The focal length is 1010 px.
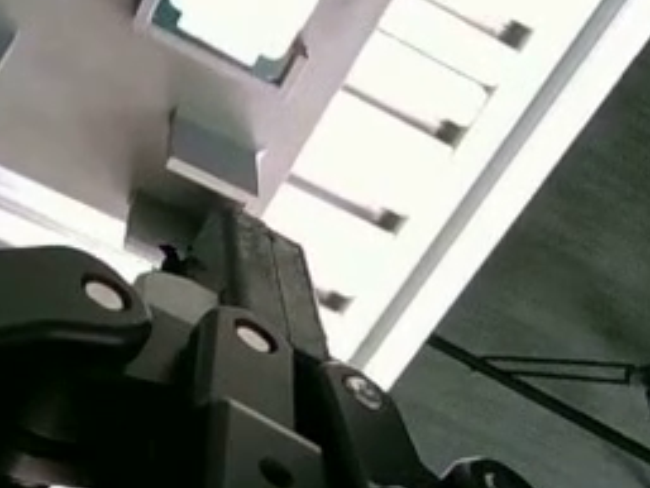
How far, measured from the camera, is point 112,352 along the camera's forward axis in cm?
10.6

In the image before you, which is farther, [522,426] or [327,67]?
[522,426]

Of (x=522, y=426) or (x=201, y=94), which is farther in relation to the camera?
(x=522, y=426)

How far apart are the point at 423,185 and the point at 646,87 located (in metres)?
0.981

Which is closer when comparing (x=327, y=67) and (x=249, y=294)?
(x=249, y=294)

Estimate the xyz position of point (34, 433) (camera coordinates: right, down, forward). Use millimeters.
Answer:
(-31, 20, 104)

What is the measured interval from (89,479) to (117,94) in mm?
262

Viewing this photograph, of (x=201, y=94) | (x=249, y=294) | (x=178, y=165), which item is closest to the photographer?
(x=249, y=294)

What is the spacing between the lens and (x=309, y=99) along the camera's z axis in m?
0.361

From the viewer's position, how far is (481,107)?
0.378m

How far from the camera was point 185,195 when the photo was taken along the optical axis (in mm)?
372

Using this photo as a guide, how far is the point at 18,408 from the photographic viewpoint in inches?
4.02

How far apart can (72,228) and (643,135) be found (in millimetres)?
1064

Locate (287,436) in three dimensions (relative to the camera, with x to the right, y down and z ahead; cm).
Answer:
(-0.4, 1.9, 10.0)

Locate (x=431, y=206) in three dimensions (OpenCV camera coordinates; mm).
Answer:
(39, -14, 392)

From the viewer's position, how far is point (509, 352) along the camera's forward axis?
1458mm

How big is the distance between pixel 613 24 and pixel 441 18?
59mm

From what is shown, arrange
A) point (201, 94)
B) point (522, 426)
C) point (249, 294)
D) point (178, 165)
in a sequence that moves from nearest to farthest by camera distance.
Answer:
point (249, 294) < point (178, 165) < point (201, 94) < point (522, 426)

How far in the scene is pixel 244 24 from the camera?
33.1 cm

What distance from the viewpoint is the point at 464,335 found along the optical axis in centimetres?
143.6

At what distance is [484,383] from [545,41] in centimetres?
114.9

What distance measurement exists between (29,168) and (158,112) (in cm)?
5.2

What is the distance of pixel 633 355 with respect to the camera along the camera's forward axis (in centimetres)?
147.8
